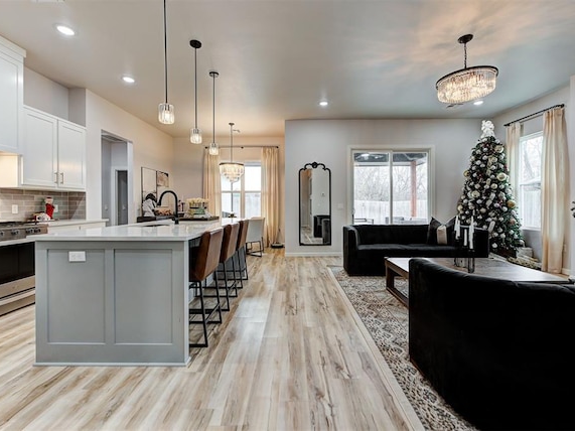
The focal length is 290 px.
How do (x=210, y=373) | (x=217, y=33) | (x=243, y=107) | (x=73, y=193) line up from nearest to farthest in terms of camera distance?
(x=210, y=373), (x=217, y=33), (x=73, y=193), (x=243, y=107)

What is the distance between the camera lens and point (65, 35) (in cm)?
326

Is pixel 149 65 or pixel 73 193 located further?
pixel 73 193

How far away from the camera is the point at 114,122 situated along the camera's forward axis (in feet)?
18.1

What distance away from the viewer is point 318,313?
3.08 metres

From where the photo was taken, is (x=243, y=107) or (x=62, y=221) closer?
(x=62, y=221)

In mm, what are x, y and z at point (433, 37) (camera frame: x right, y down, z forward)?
(1673, -2034, 3266)

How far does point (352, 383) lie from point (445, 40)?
3.73m

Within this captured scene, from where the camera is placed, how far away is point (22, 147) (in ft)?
11.8

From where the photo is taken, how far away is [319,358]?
2183mm

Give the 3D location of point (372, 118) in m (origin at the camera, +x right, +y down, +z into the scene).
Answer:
(1.92, -2.20, 6.49)

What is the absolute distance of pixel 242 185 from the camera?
8.31 m

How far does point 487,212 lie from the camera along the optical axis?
545 cm

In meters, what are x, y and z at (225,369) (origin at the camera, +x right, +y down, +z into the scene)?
(-0.44, 1.10, 2.07)

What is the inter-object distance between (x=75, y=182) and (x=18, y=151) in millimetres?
980

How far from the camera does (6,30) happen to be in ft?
10.5

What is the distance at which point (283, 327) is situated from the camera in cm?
275

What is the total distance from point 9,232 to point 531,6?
5777 millimetres

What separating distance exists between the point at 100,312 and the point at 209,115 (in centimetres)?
496

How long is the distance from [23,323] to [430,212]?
7059 mm

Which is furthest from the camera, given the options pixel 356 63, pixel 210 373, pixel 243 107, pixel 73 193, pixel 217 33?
pixel 243 107

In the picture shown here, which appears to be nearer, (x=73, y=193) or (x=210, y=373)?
(x=210, y=373)

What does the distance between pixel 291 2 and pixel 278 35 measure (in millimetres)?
564
